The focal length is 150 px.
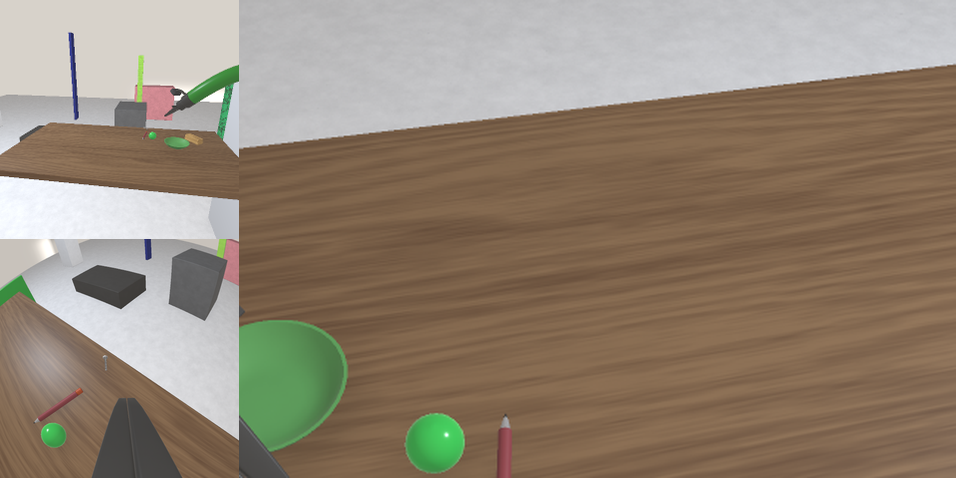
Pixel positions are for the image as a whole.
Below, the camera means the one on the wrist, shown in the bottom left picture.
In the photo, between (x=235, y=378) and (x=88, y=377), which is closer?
(x=88, y=377)

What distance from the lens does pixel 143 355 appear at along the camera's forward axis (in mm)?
1150

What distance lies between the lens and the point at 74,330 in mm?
373

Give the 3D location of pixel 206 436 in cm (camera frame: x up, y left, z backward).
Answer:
(-12.8, -14.5, -20.0)

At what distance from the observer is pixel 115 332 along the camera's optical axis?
131.9cm

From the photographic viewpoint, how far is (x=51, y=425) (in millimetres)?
208

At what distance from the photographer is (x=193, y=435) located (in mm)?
206

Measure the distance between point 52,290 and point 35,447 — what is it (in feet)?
7.63

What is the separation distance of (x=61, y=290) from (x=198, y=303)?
1.79m

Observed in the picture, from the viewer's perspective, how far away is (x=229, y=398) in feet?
2.81

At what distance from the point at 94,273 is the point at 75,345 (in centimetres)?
167.7

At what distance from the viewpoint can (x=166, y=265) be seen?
80.45 inches

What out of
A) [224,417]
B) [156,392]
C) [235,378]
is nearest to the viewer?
[156,392]

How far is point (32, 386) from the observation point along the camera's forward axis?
0.963ft

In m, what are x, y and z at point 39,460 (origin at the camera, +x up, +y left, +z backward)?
(-0.184, 0.143, -0.205)

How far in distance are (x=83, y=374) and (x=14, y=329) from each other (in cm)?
34.0

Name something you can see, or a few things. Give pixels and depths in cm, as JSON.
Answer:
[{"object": "bolt", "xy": [105, 361], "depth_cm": 30.0}, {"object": "ball", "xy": [53, 435], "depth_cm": 19.5}, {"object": "pen", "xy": [59, 405], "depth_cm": 25.4}]
